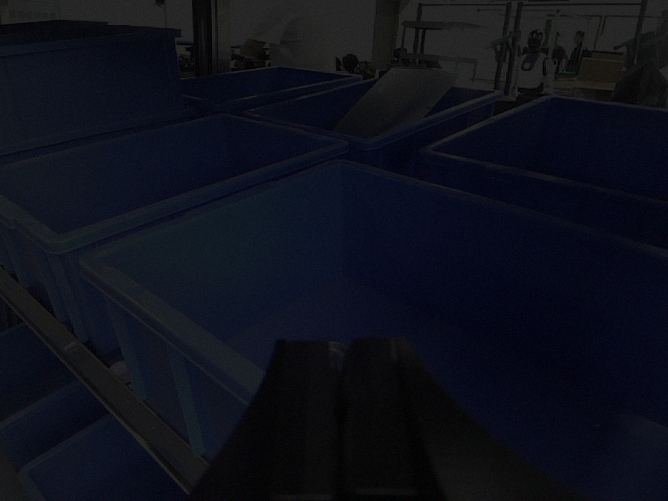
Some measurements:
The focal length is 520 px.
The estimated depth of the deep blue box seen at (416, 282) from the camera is 631 millimeters.
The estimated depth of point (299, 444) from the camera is 80 millimeters.
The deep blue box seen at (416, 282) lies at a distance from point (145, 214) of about 322 millimeters.
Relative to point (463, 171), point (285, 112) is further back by 327 millimeters.
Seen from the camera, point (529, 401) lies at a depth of 499 millimeters.
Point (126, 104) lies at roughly 946 millimeters from the camera.
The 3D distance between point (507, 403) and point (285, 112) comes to 712 millimeters.
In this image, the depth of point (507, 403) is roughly 497 millimeters.
